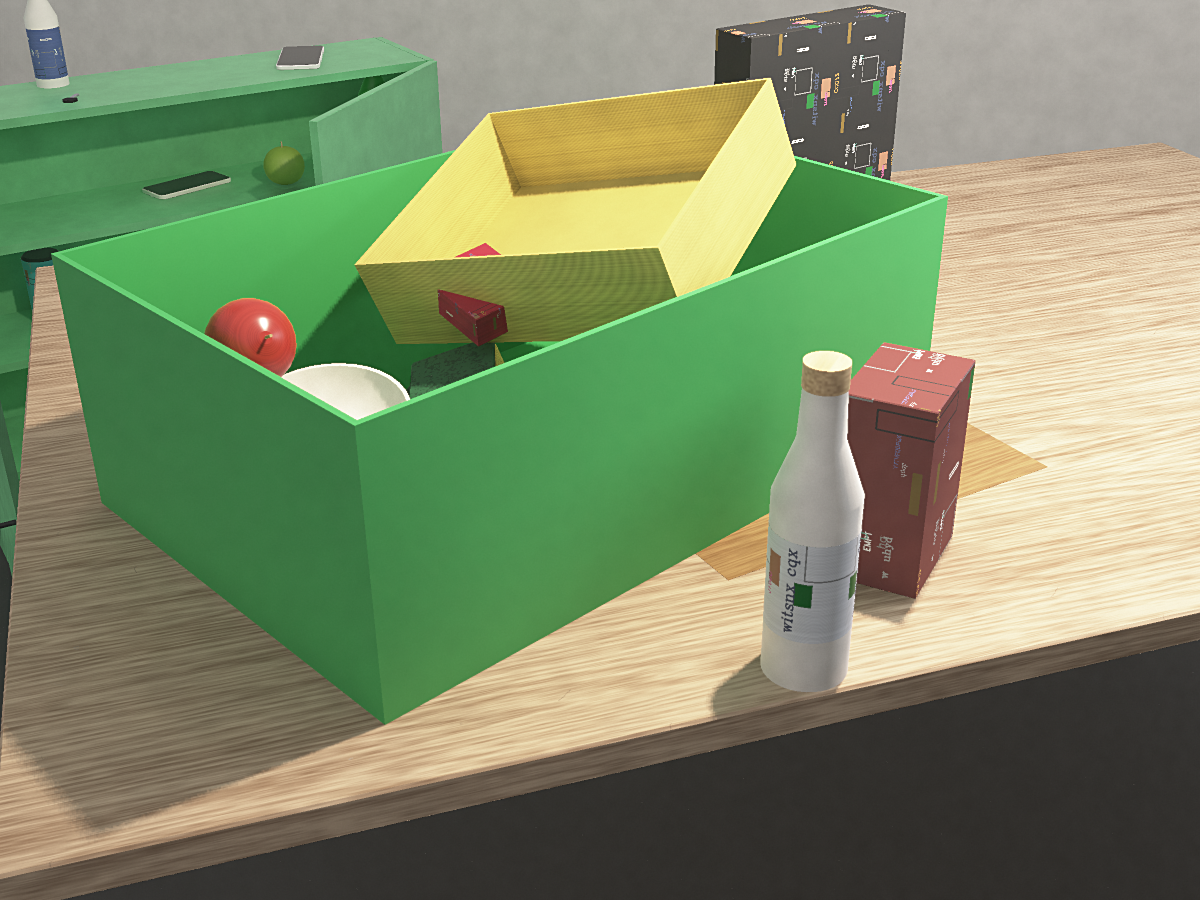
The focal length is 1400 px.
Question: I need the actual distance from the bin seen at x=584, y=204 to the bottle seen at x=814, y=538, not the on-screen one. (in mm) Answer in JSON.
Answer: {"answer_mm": 494}

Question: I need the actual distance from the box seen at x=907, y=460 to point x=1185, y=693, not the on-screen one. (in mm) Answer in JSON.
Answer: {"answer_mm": 1445}

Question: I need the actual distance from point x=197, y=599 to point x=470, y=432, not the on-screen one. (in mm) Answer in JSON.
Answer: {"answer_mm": 301}

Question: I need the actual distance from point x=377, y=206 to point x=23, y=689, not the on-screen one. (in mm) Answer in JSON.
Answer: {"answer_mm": 525}

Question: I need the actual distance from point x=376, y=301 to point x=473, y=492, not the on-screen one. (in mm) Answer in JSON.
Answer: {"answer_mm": 325}

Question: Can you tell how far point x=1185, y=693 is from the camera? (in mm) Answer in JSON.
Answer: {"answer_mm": 2195}

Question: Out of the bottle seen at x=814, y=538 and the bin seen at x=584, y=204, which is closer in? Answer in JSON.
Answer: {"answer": "bottle"}

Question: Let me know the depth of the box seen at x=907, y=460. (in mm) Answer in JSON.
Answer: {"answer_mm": 989}

